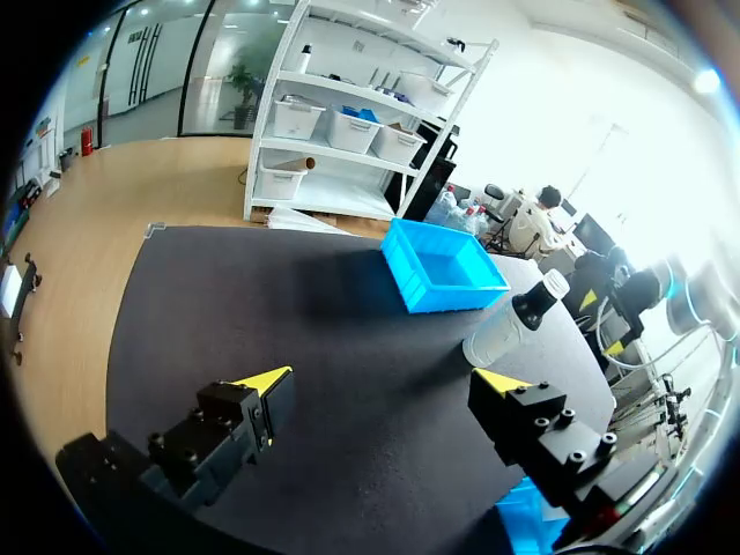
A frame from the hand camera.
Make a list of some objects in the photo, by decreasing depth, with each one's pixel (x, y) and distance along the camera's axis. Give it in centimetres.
black office chair: [496, 193]; 215.8 cm
clear bottle: [438, 213]; 202.2 cm
white metal shelf: [317, 192]; 161.6 cm
white storage bin: [393, 143]; 133.9 cm
white storage bin: [276, 184]; 131.6 cm
brown cardboard tube: [305, 163]; 130.9 cm
white metal shelf: [318, 146]; 119.3 cm
white storage bin: [345, 132]; 119.1 cm
white storage bin: [429, 95]; 113.8 cm
white storage bin: [296, 117]; 105.1 cm
white metal shelf: [355, 90]; 103.6 cm
blue plastic bin: [434, 268]; 50.8 cm
clear bottle: [516, 322]; 30.4 cm

